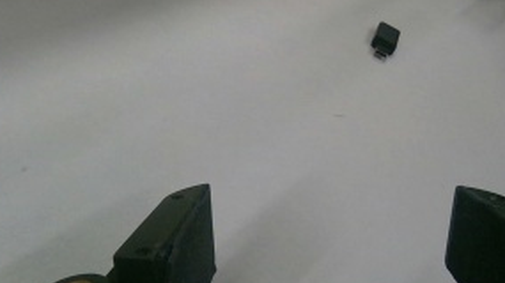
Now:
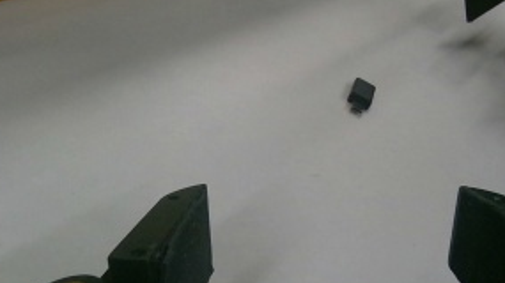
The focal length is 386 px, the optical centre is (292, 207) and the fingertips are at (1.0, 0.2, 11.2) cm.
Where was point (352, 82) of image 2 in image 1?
[375, 26]
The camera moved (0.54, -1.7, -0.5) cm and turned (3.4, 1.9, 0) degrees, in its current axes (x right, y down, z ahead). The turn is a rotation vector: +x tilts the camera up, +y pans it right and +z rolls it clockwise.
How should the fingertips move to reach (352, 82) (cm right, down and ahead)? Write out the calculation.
Match in image 1: (375, 26)
Lens distortion: small
Without the rotation = (375, 26) rotated by (-3.4, -1.9, 0) degrees = (360, 54)
Shift in y = 54 - 82 = -28 px
Pixels from centre = 54 - 207 = -153 px
Depth = (focal length * move down - pixels from centre * move ahead) / shift = (386 * (-1.7) - (-153) * (-0.5)) / (-28) = (-656.2 - 76.5) / (-28) = -732.7 / (-28) = 26.2 cm
Right of the camera = (x - centre x) * depth / focal length = (352 - 292) * 26.2 / 386 = 4.1 cm
Down from the camera = (y - centre y) * depth / focal length = (82 - 207) * 26.2 / 386 = -8.5 cm
Offset = (right, down, depth) - fingertips = (4.1, -8.5, 26.2) - (1.0, 0.2, 11.2) = (3.1, -8.7, 15.0) cm
Is that point where the fingertips would close? no
